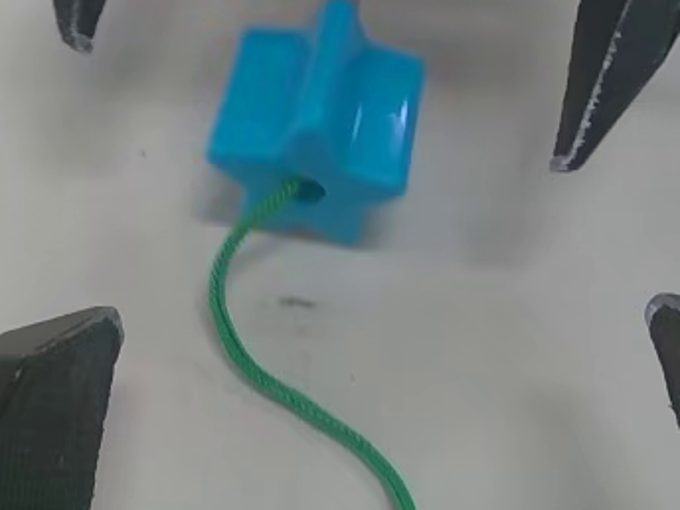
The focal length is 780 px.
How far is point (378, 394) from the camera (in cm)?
12.1
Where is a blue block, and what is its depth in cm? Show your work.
Location: (323, 101)
Edge pixels: (227, 93), (414, 134)
Size in the image = √((414 − 227)² + (134 − 93)²) = 191 px
True size ≈ 3.0 cm
Depth = focal length × true size / size in the image = 780 × 3.0 / 191 = 12.3 cm
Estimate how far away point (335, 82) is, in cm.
11.7
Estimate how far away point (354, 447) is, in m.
0.116
